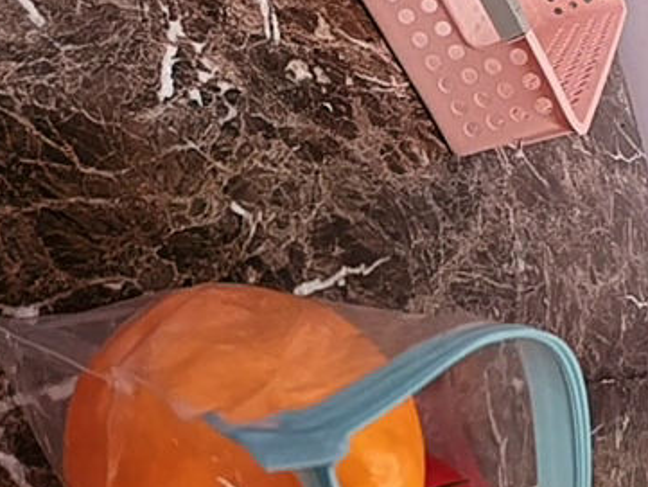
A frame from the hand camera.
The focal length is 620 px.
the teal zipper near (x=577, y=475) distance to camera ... 13.1 cm
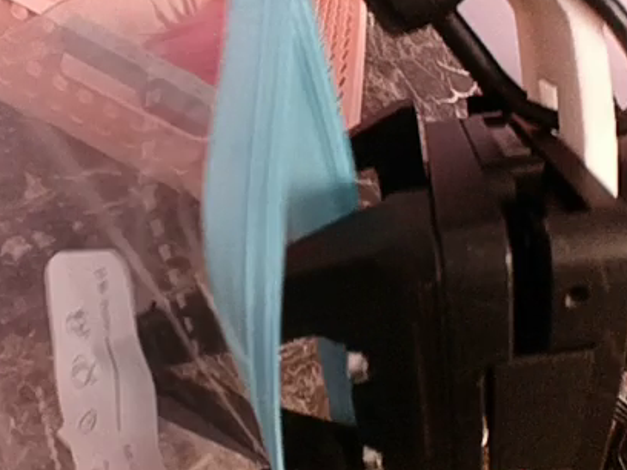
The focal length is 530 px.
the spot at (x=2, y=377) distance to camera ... 18.4 cm
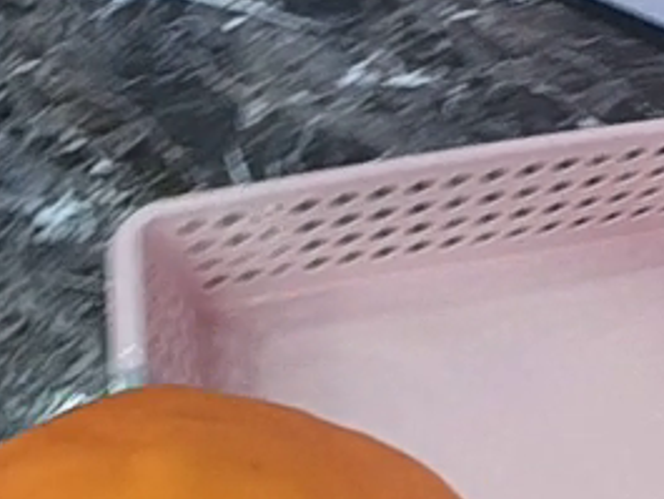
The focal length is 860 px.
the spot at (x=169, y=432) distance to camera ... 7.9 cm
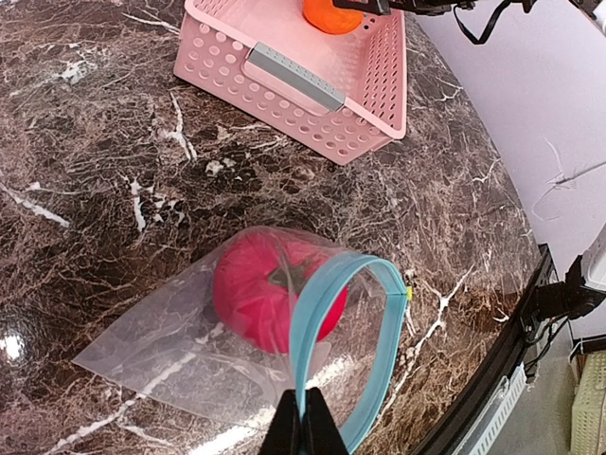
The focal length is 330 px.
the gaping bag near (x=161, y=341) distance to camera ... 19.6 cm
